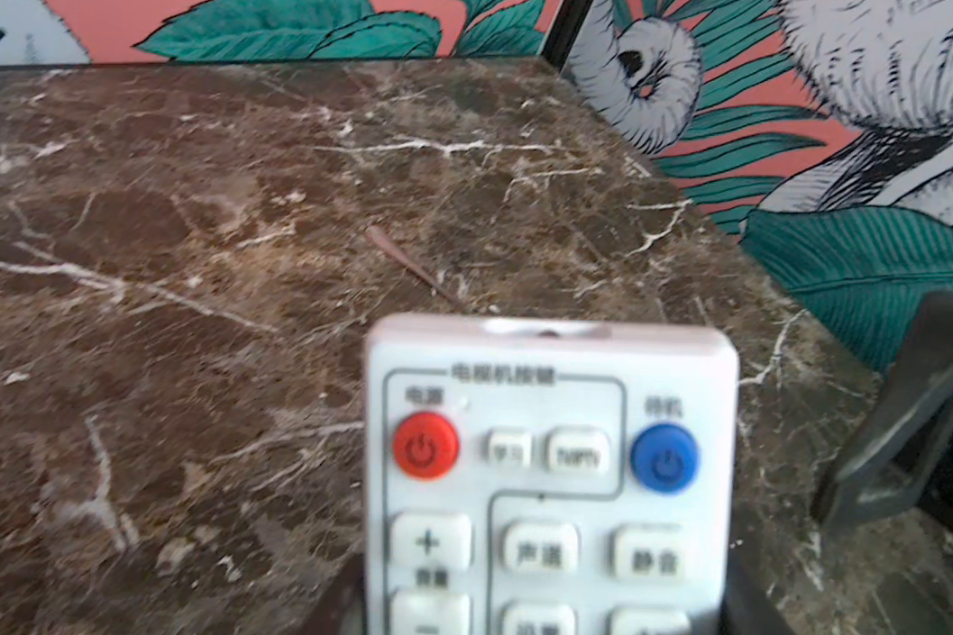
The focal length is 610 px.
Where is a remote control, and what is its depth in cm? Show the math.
Position in the image: (552, 437)
Edge pixels: (366, 554), (725, 557)
Span in the image = √((725 - 366)² + (557 - 554)²) = 359 px
Physical span ≈ 4.7 cm
Distance from the camera = focal length × physical span / span in the image = 610 × 4.7 / 359 = 8.0 cm
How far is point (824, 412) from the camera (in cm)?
56.4
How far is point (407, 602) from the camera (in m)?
0.078
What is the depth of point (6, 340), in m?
0.322
